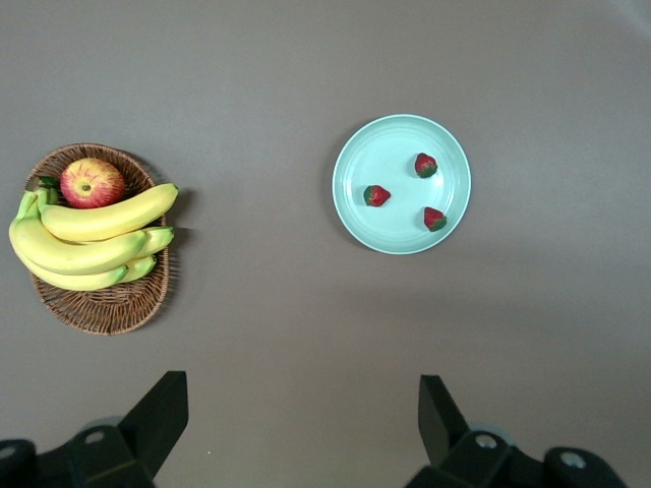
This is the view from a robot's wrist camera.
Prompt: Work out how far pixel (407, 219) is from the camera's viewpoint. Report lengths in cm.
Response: The distance between the camera and pixel (407, 219) comes out to 59 centimetres.

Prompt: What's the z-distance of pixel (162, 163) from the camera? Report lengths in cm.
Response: The picture puts pixel (162, 163) at a depth of 58 centimetres.

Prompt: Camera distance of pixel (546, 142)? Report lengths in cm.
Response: The depth of pixel (546, 142) is 58 centimetres.

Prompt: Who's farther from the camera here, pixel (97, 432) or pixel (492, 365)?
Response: From the camera's viewpoint, the farther of pixel (97, 432) and pixel (492, 365) is pixel (492, 365).

